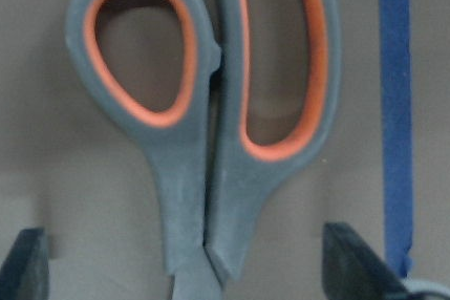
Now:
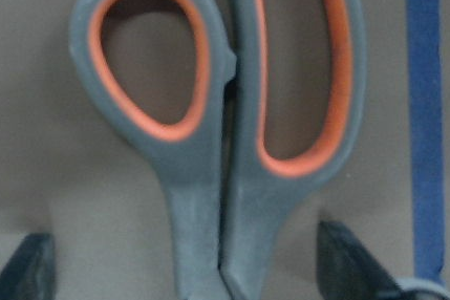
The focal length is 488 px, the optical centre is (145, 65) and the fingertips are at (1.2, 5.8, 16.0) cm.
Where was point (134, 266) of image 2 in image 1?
[125, 244]
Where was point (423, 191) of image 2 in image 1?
[393, 175]
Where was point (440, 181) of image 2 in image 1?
[409, 167]
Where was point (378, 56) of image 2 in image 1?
[352, 49]
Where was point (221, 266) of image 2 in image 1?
[206, 243]
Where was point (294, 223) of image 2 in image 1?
[273, 204]
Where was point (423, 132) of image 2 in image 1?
[393, 121]
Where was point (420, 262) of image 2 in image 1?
[390, 242]
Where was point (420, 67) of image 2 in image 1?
[391, 60]
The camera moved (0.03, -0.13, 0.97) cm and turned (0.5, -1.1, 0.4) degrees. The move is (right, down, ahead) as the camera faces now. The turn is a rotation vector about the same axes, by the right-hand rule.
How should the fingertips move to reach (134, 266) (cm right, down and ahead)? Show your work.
Match in image 1: (125, 244)
Lens distortion: small
With the camera's turn undone = (125, 244) rotated by (-0.5, 1.1, -0.4) degrees = (136, 249)
Shift in y = 249 − 266 = -17 px
Pixels from centre = 249 − 65 = 184 px
Depth = (focal length × move down − pixels from centre × move ahead) ÷ shift = (488 × (-0.13) − 184 × 0.97) ÷ (-17) = (-63.44 − 178.48) ÷ (-17) = -241.92 ÷ (-17) = 14.2 cm
Right of the camera = (x − centre x) × depth ÷ focal length = (134 − 145) × 14.2 ÷ 488 = -0.3 cm
Down from the camera = (y − centre y) × depth ÷ focal length = (266 − 65) × 14.2 ÷ 488 = 5.8 cm
Offset = (right, down, depth) − fingertips = (-0.3, 5.8, 14.2) − (1.2, 5.8, 16.0) = (-1.5, 0.0, -1.8) cm
Between the fingers? yes
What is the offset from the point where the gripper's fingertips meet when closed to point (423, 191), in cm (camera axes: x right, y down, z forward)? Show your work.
Match in image 1: (393, 175)
Lens distortion: small
With the camera's turn undone = (393, 175) rotated by (-0.5, 1.1, -0.4) degrees = (406, 179)
Shift in x = 406 − 423 = -17 px
Pixels from centre = 406 − 145 = 261 px
Depth = (focal length × move right − pixels from centre × move ahead) ÷ shift = (488 × 0.03 − 261 × 0.97) ÷ (-17) = (14.64 − 253.17) ÷ (-17) = -238.53 ÷ (-17) = 14.0 cm
Right of the camera = (x − centre x) × depth ÷ focal length = (423 − 145) × 14.0 ÷ 488 = 8.0 cm
Down from the camera = (y − centre y) × depth ÷ focal length = (191 − 65) × 14.0 ÷ 488 = 3.6 cm
Offset = (right, down, depth) − fingertips = (8.0, 3.6, 14.0) − (1.2, 5.8, 16.0) = (6.8, -2.2, -2.0) cm
Between the fingers? no
